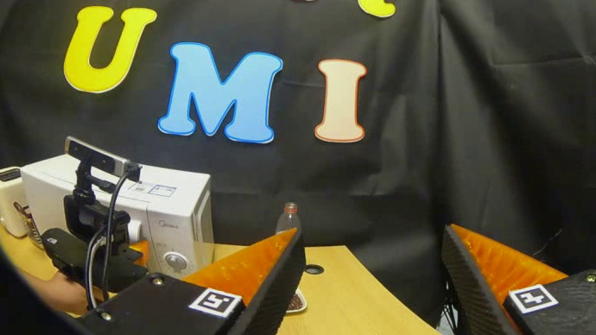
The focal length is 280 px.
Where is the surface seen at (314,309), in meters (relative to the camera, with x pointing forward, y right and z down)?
(0.519, 0.012, 0.343)

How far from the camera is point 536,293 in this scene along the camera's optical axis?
57 millimetres

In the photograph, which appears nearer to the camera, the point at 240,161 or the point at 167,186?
the point at 167,186

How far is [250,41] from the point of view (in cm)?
76.8

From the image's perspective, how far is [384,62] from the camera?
0.872 m

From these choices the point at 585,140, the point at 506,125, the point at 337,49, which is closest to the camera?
the point at 585,140

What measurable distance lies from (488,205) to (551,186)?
0.219m

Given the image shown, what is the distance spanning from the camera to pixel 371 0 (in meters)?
0.825

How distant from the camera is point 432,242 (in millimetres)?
886

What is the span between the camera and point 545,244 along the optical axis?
1.786 feet

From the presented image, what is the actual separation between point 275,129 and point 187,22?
484 mm

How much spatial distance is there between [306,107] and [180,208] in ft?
1.760

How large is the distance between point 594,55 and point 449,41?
1.895 ft

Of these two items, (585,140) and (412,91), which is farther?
(412,91)

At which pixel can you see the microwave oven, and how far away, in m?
(161, 214), 0.437 m

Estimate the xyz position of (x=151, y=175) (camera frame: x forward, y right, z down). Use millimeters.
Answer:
(649, -382, 43)

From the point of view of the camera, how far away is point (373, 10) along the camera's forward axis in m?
0.833

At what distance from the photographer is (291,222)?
67.0 centimetres
